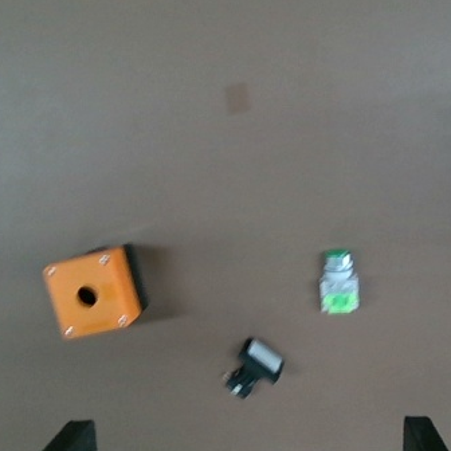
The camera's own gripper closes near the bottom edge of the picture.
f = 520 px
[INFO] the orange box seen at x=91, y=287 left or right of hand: left
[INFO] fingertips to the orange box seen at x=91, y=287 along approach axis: 14.1 in
